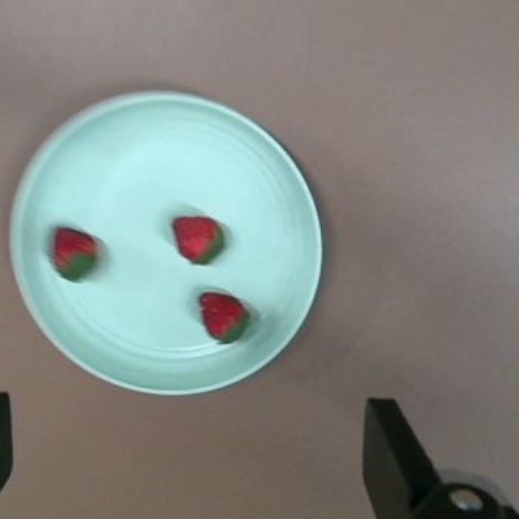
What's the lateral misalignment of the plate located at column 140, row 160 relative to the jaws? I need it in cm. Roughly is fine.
5 to the left

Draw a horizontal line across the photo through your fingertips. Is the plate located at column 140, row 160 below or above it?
above

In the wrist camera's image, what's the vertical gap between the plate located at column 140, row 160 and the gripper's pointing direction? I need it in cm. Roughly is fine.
7 up

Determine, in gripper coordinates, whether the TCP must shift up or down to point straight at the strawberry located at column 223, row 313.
down

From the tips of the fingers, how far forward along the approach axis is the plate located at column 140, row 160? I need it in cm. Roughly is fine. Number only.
24

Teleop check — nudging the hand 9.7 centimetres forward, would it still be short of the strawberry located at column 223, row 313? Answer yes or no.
yes

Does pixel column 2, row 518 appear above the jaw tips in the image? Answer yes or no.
no

